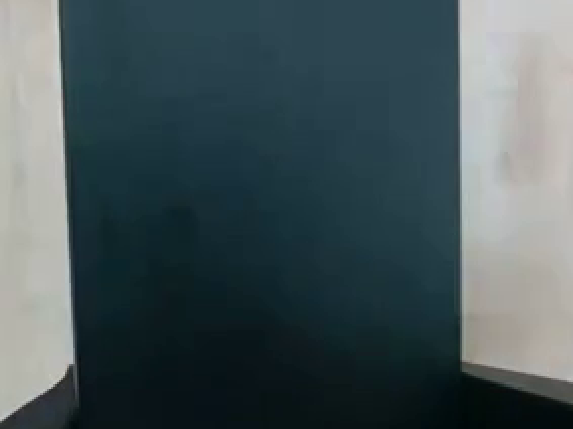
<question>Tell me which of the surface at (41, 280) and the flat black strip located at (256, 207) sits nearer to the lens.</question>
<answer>the flat black strip located at (256, 207)</answer>
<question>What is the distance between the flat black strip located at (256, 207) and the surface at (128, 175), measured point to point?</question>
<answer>around 1.6 centimeters</answer>
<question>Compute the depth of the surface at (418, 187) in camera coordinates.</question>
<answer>around 8.6 centimeters</answer>
